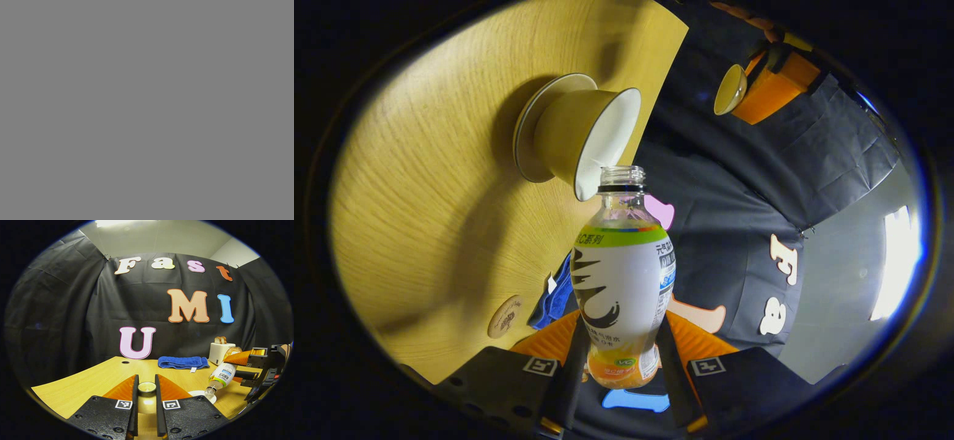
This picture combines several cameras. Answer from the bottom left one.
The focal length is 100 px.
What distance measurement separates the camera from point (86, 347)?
61.9 centimetres

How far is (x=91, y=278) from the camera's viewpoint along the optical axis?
2.117ft

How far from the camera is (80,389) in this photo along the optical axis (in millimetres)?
198

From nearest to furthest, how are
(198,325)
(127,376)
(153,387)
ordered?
(153,387), (127,376), (198,325)

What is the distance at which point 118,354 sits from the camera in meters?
0.747

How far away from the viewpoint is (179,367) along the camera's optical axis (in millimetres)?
507

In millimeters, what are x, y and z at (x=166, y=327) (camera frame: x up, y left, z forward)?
(25, -151, 735)

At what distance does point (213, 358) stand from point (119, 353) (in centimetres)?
72.5

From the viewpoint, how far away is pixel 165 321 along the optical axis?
740 mm

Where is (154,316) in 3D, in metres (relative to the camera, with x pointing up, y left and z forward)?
(0.118, -0.056, 0.758)

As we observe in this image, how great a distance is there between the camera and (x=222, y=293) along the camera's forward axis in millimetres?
672

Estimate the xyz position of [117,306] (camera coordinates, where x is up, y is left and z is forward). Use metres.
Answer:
(0.232, 0.251, 0.795)

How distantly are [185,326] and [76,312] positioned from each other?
0.803 metres

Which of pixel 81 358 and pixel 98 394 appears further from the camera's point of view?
pixel 81 358

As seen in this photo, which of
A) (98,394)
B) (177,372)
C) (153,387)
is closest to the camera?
(153,387)

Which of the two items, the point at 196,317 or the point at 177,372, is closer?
the point at 177,372

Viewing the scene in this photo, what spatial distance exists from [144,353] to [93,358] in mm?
406

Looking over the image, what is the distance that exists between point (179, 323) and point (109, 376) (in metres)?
0.616

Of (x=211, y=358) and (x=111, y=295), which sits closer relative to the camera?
(x=211, y=358)

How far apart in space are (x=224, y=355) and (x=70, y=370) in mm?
965

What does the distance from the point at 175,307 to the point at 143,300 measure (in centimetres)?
26.7

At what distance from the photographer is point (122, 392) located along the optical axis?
9.2 centimetres

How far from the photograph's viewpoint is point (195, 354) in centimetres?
68.6
